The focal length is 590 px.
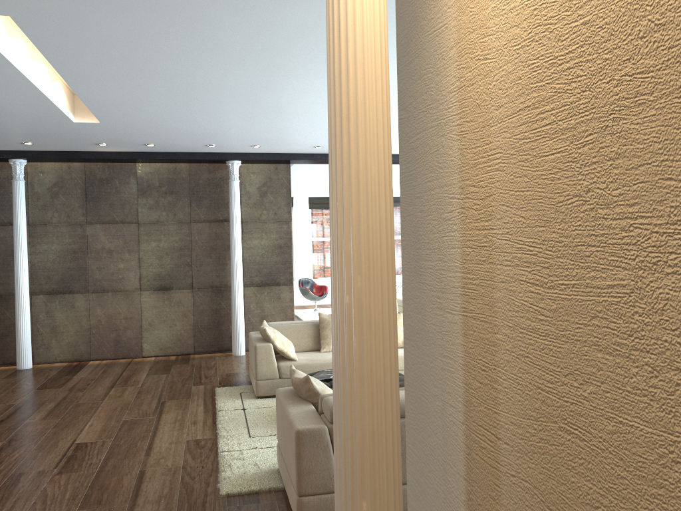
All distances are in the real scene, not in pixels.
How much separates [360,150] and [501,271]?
0.44m

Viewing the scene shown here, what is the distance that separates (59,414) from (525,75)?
19.2ft

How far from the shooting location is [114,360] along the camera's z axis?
8.67 m

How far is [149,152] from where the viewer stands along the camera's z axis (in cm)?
837

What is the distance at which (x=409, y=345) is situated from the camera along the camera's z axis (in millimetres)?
2008

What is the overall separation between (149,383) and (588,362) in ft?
22.1

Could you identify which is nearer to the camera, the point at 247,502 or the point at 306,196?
the point at 247,502

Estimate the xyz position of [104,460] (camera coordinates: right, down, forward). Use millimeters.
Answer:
(-1792, 1555, 4471)

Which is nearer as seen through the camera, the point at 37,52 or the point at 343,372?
the point at 343,372

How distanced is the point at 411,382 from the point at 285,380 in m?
4.34

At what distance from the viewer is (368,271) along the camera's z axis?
4.75 ft

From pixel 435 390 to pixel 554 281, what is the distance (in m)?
0.73

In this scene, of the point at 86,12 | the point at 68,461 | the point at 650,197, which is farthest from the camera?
the point at 68,461

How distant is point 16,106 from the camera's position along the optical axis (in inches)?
222

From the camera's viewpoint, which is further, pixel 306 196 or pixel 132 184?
pixel 306 196

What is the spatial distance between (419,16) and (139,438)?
14.3ft

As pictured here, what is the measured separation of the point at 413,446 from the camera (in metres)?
1.99

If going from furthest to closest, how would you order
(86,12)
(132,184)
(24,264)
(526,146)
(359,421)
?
(132,184) → (24,264) → (86,12) → (359,421) → (526,146)

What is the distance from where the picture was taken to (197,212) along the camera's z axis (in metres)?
8.94

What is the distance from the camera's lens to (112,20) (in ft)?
11.9

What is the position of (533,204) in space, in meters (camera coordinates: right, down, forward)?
(0.40, -0.10, 1.22)

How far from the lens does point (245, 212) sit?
9.09 m

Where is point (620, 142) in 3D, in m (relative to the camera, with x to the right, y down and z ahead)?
(0.45, -0.18, 0.95)
